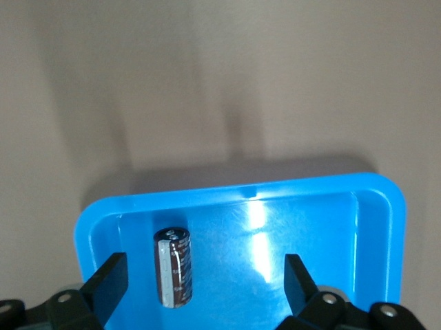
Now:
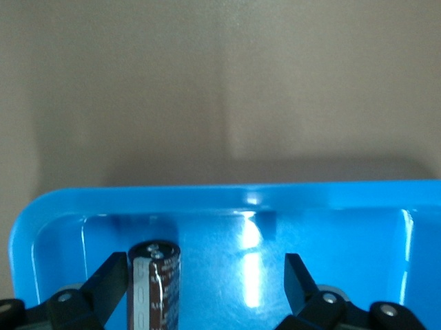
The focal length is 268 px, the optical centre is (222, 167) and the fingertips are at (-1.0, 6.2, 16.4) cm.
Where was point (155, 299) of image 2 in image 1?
[175, 267]
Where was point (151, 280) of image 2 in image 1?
[171, 254]
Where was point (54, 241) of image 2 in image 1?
[101, 233]
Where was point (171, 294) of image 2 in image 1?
[186, 263]
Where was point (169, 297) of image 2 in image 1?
[184, 265]
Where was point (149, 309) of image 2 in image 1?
[171, 274]
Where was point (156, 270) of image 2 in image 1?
[174, 247]
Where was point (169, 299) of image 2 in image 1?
[185, 267]
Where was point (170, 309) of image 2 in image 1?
[186, 273]
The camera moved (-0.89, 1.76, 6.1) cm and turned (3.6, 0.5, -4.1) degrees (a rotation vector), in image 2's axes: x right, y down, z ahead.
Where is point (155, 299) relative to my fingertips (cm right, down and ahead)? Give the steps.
Match in image 1: (175, 267)
Lens distortion: small
Without the rotation = (175, 267) rotated by (-3.6, -0.5, 4.1) degrees = (164, 283)
Disparity in y = 283 - 299 = -16 px
Pixels from centre = 283 - 167 = 116 px
Depth = (focal length * move down - pixels from centre * move ahead) / disparity = (268 * 1.76 - 116 * 6.1) / (-16) = (471.68 - 707.6) / (-16) = -235.92 / (-16) = 14.7 cm
Right of the camera = (x - centre x) * depth / focal length = (155 - 222) * 14.7 / 268 = -3.7 cm
Down from the camera = (y - centre y) * depth / focal length = (299 - 167) * 14.7 / 268 = 7.2 cm
Offset = (right, down, depth) - fingertips = (-3.7, 7.2, 14.7) - (-1.0, 6.2, 16.4) = (-2.7, 1.0, -1.7) cm
Between the fingers? maybe
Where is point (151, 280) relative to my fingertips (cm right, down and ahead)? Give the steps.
Match in image 1: (171, 254)
Lens distortion: small
Without the rotation = (171, 254) rotated by (-3.6, -0.5, 4.1) degrees = (161, 269)
Disparity in y = 269 - 280 = -11 px
Pixels from centre = 269 - 167 = 102 px
Depth = (focal length * move down - pixels from centre * move ahead) / disparity = (268 * 1.76 - 102 * 6.1) / (-11) = (471.68 - 622.2) / (-11) = -150.52 / (-11) = 13.7 cm
Right of the camera = (x - centre x) * depth / focal length = (151 - 222) * 13.7 / 268 = -3.6 cm
Down from the camera = (y - centre y) * depth / focal length = (280 - 167) * 13.7 / 268 = 5.8 cm
Offset = (right, down, depth) - fingertips = (-3.6, 5.8, 13.7) - (-1.0, 6.2, 16.4) = (-2.6, -0.4, -2.7) cm
Between the fingers? maybe
